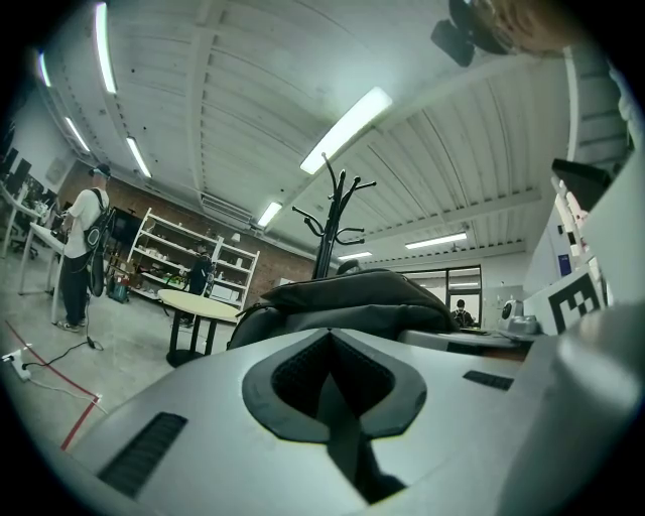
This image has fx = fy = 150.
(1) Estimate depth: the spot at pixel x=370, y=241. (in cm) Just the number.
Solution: 341.3
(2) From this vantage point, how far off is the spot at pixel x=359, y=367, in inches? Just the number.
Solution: 2.9
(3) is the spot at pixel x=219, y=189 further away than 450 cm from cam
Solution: no
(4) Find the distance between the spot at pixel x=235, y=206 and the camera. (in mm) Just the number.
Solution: 3260
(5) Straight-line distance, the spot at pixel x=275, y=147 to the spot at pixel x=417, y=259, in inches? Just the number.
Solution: 162.8
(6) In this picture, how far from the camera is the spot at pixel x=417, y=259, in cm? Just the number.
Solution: 382.4
